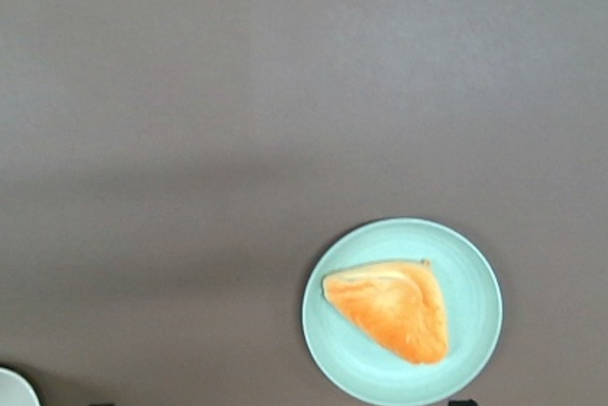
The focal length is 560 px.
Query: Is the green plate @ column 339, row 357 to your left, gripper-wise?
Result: Nope.
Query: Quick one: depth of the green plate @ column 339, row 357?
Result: Approximately 57.4 cm.
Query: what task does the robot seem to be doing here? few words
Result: Handling food, possibly serving a pastry
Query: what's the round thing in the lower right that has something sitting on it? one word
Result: Plate
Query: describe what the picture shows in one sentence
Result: A golden-brown, roughly triangular pastry sits on a light teal plate on a plain grey-brown surface, with the edge of a white round object at the bottom left.
